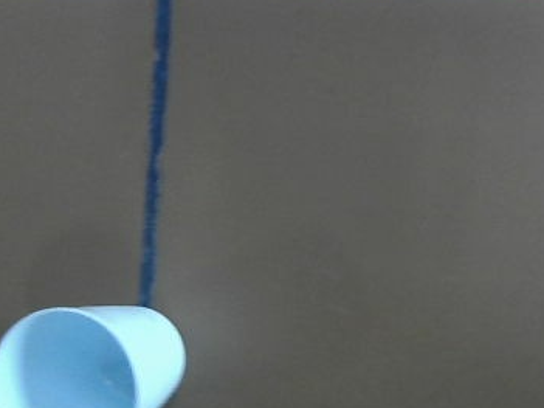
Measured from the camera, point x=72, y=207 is 17.1 in away.
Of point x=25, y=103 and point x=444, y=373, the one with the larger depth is point x=25, y=103.
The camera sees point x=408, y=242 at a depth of 15.2 in.
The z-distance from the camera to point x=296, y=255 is 15.8 in.
